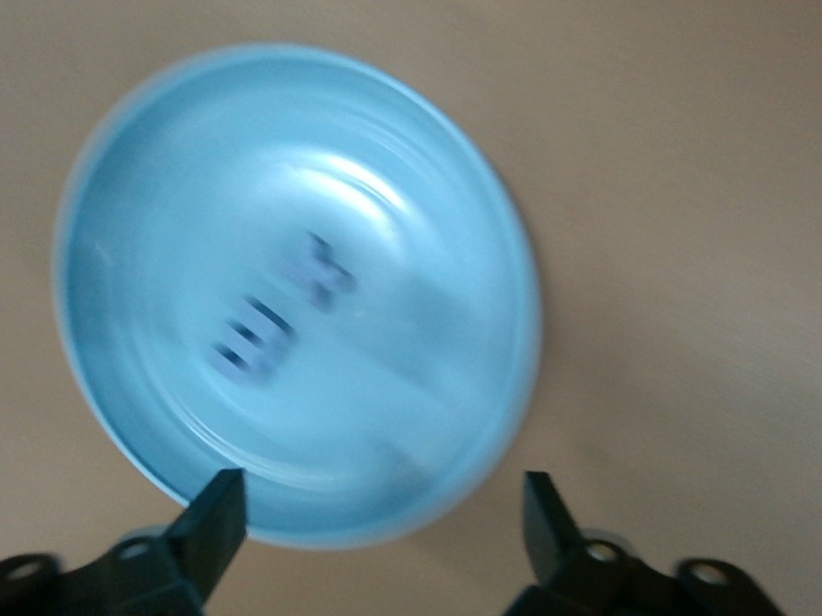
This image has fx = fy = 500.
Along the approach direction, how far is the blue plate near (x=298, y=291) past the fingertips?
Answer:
0.055 meters
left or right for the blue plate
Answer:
left
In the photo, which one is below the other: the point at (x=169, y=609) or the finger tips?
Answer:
the point at (x=169, y=609)
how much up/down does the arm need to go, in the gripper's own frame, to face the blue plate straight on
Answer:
up 0.067 meters
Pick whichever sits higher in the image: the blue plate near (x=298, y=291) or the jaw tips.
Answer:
the blue plate near (x=298, y=291)
